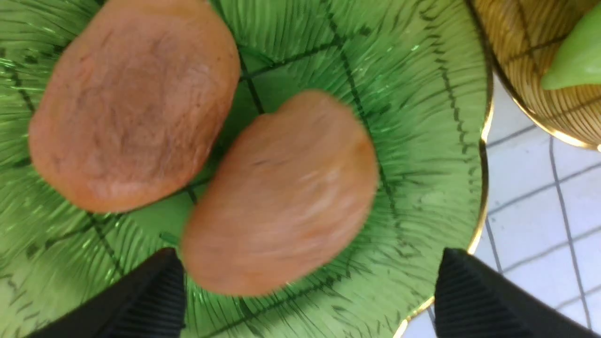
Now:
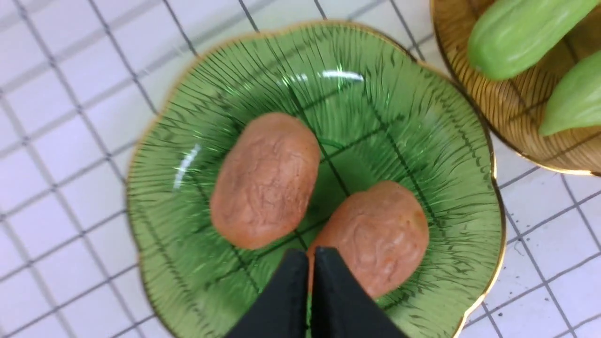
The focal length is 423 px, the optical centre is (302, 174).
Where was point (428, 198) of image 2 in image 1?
[382, 155]
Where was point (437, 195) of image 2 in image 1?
[395, 153]
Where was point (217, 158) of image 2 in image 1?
[59, 49]
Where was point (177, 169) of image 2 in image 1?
out of view
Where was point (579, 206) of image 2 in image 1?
[559, 184]
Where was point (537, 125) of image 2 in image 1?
[540, 74]
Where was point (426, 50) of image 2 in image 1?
out of view
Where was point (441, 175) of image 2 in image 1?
[406, 125]
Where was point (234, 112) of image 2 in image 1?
out of view
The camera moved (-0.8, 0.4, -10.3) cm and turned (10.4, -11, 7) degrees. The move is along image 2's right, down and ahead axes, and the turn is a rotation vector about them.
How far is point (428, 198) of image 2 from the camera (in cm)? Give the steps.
In image 1: (382, 155)
Lens distortion: small
Corrected for the turn = (382, 155) rotated by (-10.4, 11, -7) degrees = (473, 218)
Parallax in x = 473 - 428 = 45 px
Pixels from centre = 473 - 302 = 171 px
Depth = (focal length · move right - pixels from centre · move ahead) / parallax = (423 · (-0.8) - 171 · (-10.3)) / 45 = (-338.4 - (-1761.3)) / 45 = 1422.9 / 45 = 31.6 cm
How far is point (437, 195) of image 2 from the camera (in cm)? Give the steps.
In image 1: (395, 153)
Lens distortion: small
Corrected for the turn = (395, 153) rotated by (-10.4, 11, -7) degrees = (487, 214)
Parallax in x = 487 - 437 = 50 px
Pixels from centre = 487 - 302 = 185 px
Depth = (focal length · move right - pixels from centre · move ahead) / parallax = (423 · (-0.8) - 185 · (-10.3)) / 50 = (-338.4 - (-1905.5)) / 50 = 1567.1 / 50 = 31.3 cm
